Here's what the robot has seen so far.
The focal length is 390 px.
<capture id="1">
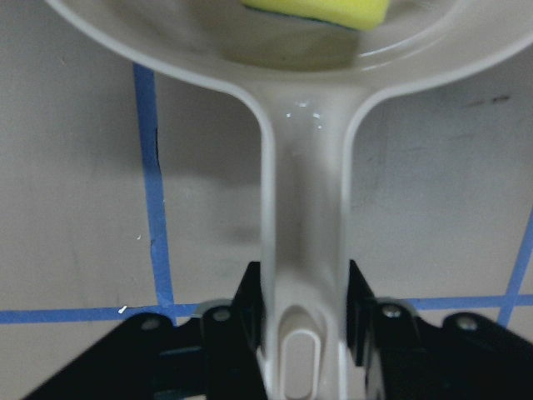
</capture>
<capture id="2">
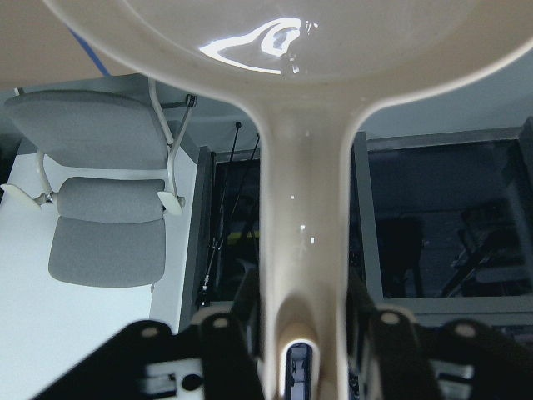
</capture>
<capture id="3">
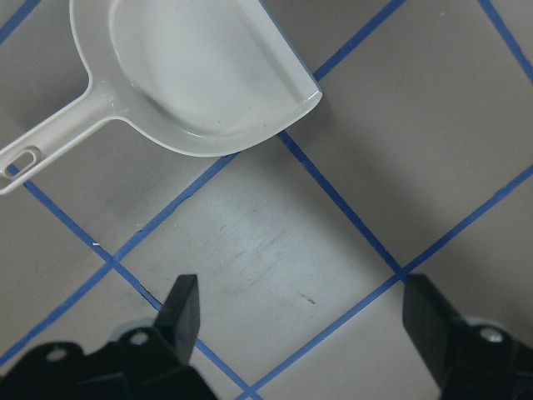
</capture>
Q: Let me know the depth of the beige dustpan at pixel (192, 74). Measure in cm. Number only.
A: 39.0
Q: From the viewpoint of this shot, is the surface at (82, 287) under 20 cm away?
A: No.
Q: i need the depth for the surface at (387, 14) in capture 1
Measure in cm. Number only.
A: 16.8
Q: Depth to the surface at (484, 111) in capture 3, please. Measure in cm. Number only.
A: 42.2
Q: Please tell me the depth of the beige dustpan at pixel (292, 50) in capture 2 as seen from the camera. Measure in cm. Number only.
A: 17.1
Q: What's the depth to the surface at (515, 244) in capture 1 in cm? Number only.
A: 24.9
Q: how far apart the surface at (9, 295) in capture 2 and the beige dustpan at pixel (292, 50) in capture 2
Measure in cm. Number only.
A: 175.3
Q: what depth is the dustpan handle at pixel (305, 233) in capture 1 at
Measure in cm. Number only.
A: 14.8
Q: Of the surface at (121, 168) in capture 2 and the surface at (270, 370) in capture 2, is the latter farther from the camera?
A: No.
